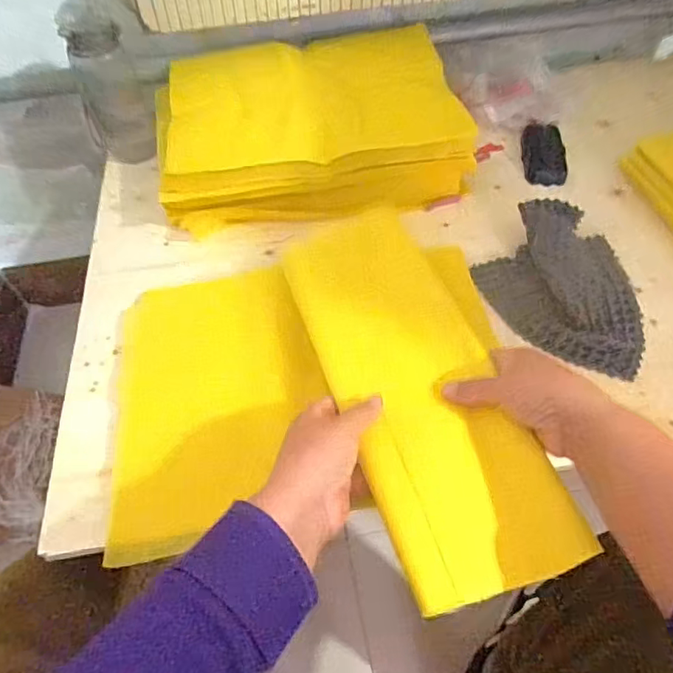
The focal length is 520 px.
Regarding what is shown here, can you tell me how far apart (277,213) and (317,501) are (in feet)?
1.346

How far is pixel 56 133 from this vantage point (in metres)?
0.852

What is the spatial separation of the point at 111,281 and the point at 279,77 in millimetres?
351

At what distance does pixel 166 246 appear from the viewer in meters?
0.644

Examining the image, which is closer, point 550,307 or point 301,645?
point 550,307

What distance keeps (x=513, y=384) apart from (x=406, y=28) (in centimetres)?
60.9

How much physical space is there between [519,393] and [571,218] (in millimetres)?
282

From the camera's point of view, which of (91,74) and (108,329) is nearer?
(108,329)

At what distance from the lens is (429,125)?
601mm

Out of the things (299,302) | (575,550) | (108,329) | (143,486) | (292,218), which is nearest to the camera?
(575,550)

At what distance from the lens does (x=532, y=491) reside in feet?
1.211

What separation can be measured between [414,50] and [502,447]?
549mm

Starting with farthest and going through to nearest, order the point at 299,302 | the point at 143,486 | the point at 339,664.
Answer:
the point at 339,664
the point at 299,302
the point at 143,486

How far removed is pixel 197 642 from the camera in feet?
0.912

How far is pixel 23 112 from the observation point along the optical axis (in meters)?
0.816

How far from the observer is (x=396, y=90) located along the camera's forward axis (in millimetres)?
622

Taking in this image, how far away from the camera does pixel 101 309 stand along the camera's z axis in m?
0.581

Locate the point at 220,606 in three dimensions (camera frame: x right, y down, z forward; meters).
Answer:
(-0.066, 0.153, 0.292)

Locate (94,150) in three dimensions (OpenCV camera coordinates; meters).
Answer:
(-0.411, -0.315, 0.878)

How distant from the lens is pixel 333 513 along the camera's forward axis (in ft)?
1.104

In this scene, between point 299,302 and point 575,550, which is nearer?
point 575,550

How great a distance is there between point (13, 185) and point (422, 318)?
0.827 m

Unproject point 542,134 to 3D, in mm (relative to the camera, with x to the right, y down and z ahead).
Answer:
(276, -270, 691)
